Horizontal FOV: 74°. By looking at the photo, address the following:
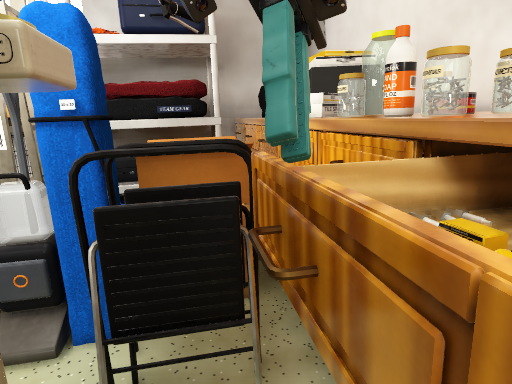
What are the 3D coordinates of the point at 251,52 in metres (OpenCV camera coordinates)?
(-0.037, -1.160, 2.798)

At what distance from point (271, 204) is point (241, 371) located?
3.417 ft

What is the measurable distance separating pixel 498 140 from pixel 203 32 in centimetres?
206.8

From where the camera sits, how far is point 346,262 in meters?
0.22

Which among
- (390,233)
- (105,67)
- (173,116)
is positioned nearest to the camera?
(390,233)

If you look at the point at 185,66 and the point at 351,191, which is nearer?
the point at 351,191

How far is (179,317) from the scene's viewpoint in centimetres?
101.0

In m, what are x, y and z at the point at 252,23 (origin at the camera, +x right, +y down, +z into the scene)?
(-0.029, -1.378, 2.752)

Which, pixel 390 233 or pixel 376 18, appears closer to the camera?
pixel 390 233

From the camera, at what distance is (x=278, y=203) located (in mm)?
388

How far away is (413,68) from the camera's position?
0.76 m

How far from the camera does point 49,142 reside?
123.5 centimetres

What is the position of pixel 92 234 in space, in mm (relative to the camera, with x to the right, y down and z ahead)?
(-650, 169, 1337)

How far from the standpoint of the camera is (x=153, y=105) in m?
2.20

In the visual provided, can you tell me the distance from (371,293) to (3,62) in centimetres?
35.6

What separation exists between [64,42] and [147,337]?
40.73 inches

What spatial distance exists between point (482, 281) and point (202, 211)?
2.867ft

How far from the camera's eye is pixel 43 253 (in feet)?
4.57

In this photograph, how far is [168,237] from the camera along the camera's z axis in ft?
3.13

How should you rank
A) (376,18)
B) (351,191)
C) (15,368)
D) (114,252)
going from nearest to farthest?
(351,191) → (114,252) → (15,368) → (376,18)

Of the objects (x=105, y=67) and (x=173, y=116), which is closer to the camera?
(x=173, y=116)

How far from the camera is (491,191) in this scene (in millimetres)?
612

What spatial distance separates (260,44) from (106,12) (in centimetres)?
120.0
